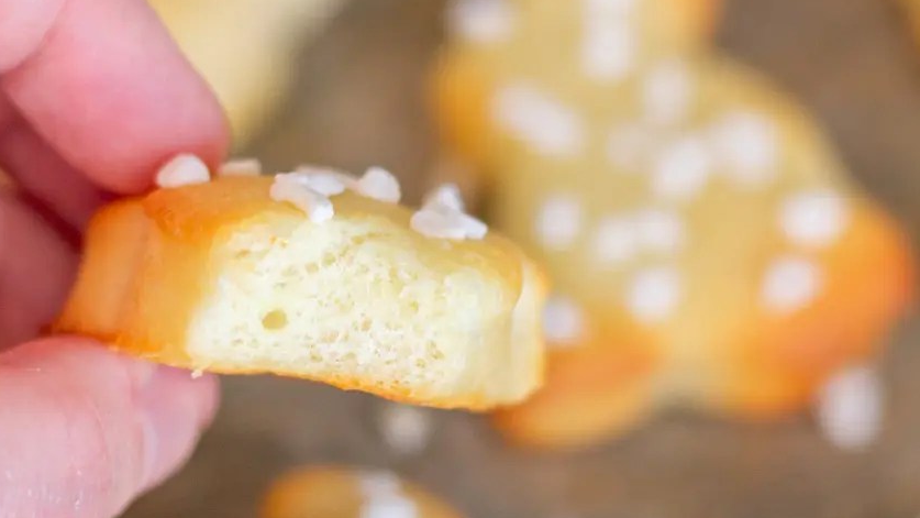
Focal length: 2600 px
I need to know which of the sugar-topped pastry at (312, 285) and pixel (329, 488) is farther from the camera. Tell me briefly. Looks like pixel (329, 488).
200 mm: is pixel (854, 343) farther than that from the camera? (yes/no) yes
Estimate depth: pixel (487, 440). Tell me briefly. Around 340 mm.
